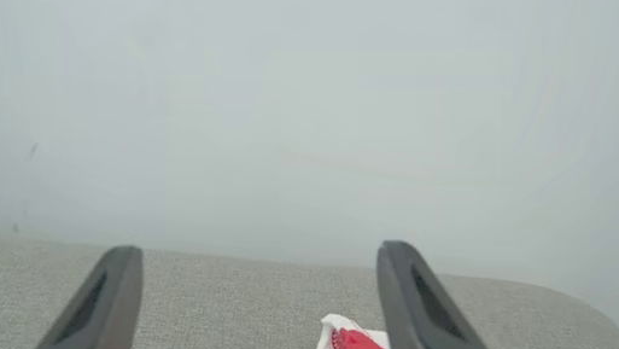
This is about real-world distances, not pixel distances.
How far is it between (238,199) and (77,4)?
0.234m

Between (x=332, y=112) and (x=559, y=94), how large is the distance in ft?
0.713

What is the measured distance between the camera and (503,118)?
1.942ft

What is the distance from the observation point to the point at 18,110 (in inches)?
22.29

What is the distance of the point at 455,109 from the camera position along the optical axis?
586mm

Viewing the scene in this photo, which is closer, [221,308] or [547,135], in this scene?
[221,308]

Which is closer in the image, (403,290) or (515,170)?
(403,290)

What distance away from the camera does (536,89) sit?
583 mm

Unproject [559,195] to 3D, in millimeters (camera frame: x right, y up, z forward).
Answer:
(259, -22, 627)

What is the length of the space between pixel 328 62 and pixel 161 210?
228 mm

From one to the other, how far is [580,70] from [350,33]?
22.1cm

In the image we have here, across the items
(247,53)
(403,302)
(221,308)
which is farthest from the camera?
(247,53)

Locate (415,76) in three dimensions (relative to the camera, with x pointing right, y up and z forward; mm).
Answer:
(99, 91, 572)

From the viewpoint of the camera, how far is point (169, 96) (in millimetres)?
568

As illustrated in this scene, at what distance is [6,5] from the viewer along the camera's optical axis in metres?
0.531

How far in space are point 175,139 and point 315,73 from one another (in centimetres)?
15.1

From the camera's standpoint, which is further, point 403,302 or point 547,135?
point 547,135

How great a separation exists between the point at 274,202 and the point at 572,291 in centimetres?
35.7

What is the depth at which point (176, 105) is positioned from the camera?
0.572 m

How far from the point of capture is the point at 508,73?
22.66 inches

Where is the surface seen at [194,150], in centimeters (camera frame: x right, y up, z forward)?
(-11.5, 2.4, 59.0)

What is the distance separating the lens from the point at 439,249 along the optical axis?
643 mm

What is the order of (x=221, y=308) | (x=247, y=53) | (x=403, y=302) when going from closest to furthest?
(x=403, y=302)
(x=221, y=308)
(x=247, y=53)
